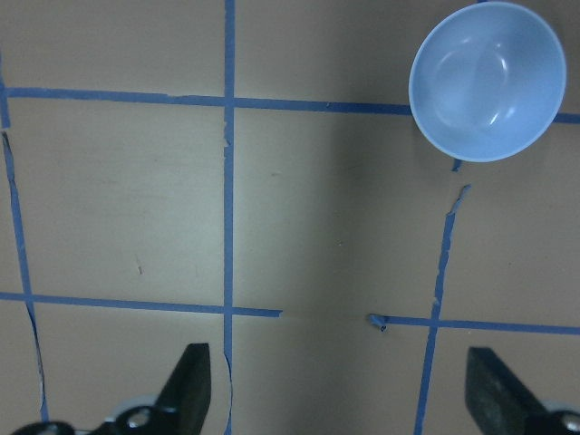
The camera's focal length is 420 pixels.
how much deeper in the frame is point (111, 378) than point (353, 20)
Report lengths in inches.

5.1

